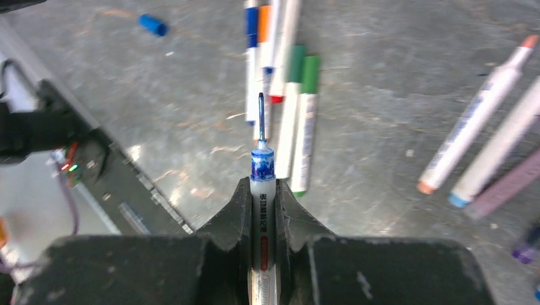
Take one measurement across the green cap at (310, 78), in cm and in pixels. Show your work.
Physical span: about 2.9 cm
Endpoints: (309, 92), (312, 56)
Span in the image = sqrt((312 - 309)^2 + (92 - 56)^2) = 36 px
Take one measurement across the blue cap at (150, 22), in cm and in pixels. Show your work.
Physical span: about 3.5 cm
Endpoints: (140, 16), (166, 33)
Span in the image = sqrt((166 - 140)^2 + (33 - 16)^2) = 31 px
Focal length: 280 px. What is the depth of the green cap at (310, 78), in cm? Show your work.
Distance = focal length * physical span / span in the image = 280 * 2.9 / 36 = 22.6 cm
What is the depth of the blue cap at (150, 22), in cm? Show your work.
Distance = focal length * physical span / span in the image = 280 * 3.5 / 31 = 31.6 cm
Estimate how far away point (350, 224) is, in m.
0.24
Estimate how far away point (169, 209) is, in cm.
35.5
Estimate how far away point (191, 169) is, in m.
0.32
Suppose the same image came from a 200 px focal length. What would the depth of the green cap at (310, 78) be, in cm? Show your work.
Distance = focal length * physical span / span in the image = 200 * 2.9 / 36 = 16.1 cm
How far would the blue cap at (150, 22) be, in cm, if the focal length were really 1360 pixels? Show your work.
Distance = focal length * physical span / span in the image = 1360 * 3.5 / 31 = 153.5 cm
